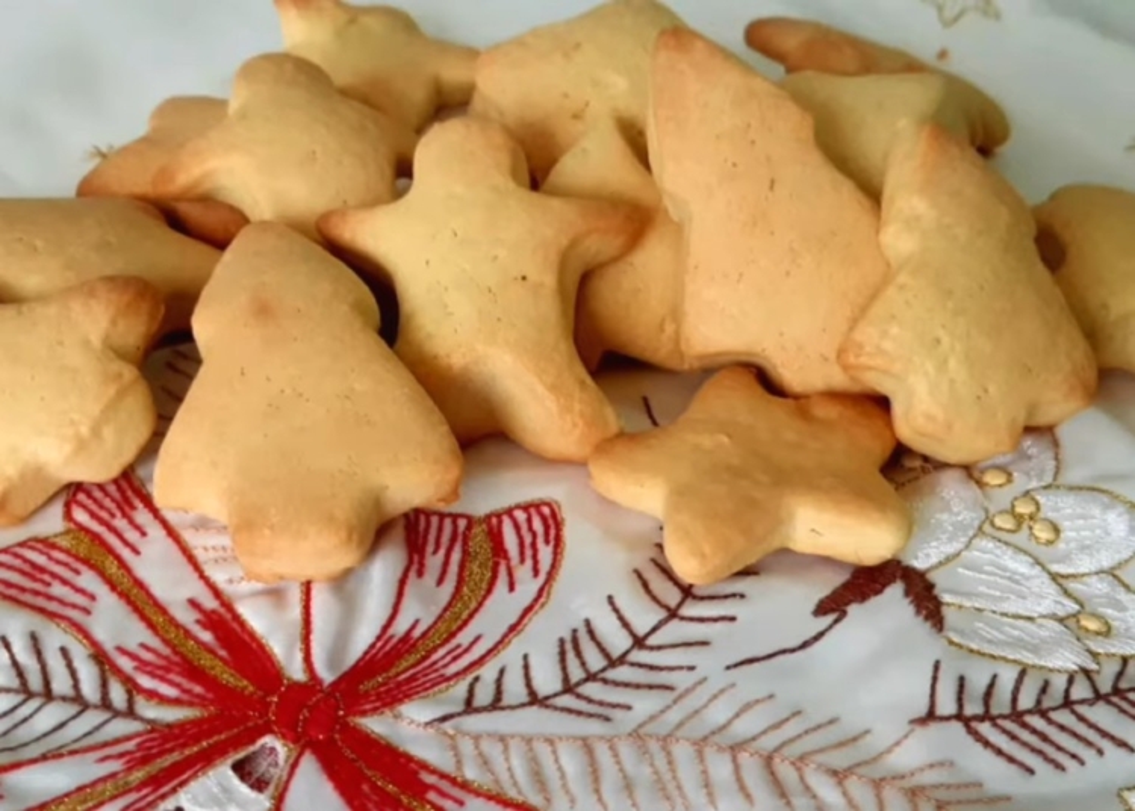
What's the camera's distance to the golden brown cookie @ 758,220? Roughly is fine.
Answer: The depth at the golden brown cookie @ 758,220 is 42 cm.
